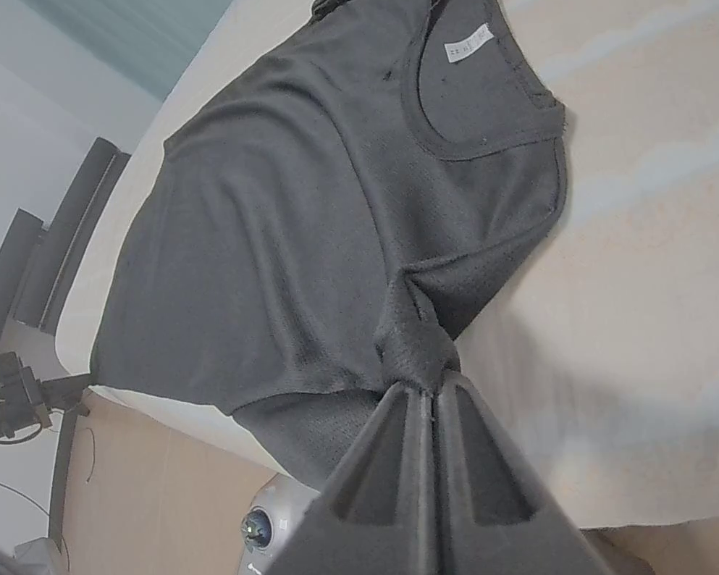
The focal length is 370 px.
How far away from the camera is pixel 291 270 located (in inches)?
8.40

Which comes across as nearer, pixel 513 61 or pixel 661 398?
pixel 661 398

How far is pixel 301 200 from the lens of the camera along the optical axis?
22.8 cm

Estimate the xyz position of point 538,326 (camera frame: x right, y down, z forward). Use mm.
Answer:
(59, 15, 119)

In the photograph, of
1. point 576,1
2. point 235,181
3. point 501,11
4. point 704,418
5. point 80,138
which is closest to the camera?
point 704,418

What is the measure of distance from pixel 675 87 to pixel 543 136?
2.29 inches

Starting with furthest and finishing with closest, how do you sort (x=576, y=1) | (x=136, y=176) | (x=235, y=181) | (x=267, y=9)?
(x=136, y=176) → (x=267, y=9) → (x=235, y=181) → (x=576, y=1)

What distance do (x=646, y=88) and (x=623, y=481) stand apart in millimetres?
141

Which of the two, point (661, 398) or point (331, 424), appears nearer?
point (661, 398)

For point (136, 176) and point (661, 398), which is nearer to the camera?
point (661, 398)

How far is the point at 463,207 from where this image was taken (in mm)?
143

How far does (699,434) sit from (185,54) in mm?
2618

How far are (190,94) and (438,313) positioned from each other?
89.0 centimetres

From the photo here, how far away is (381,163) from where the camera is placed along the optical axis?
6.86 inches

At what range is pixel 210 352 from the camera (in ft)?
0.81

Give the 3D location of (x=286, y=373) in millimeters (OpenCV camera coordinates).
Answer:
(-34, 40, 181)

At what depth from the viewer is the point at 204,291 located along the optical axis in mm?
283

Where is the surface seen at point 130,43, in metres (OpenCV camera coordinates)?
(-1.521, -1.407, 1.874)

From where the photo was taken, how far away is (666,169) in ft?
0.32

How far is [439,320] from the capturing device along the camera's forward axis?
0.13 metres

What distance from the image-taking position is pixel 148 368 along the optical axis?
1.024 feet

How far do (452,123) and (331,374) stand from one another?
132mm

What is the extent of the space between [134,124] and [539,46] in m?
2.84
